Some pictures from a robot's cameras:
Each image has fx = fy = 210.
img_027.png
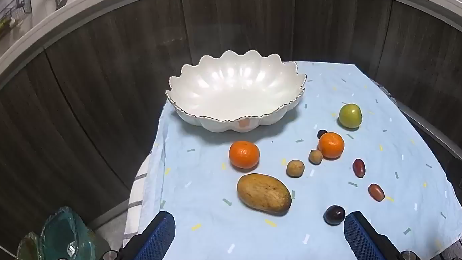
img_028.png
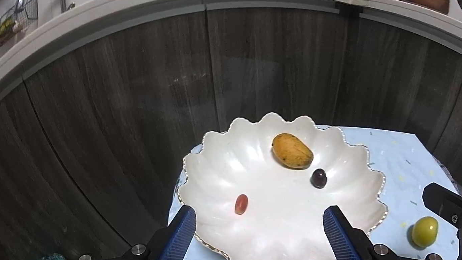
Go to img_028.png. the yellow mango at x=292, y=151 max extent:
7.6 cm
